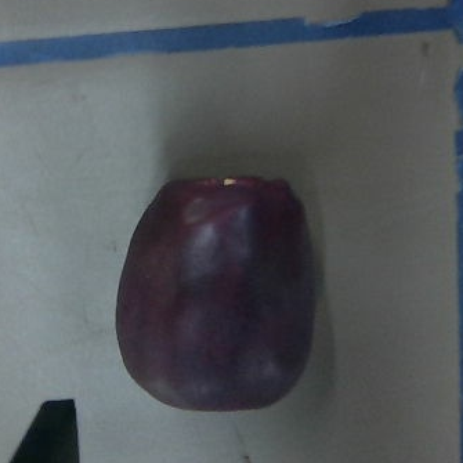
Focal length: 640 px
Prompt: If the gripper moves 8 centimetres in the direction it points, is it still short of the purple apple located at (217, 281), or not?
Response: no

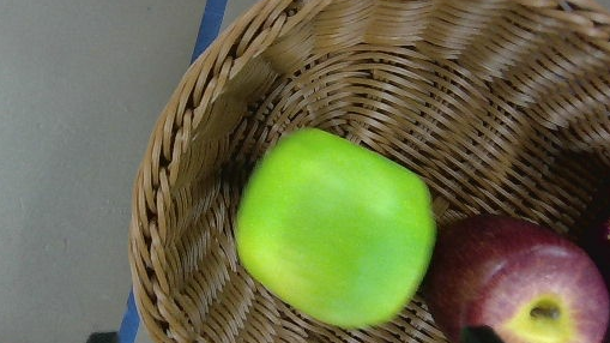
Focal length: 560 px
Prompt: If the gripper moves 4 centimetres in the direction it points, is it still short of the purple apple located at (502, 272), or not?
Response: yes

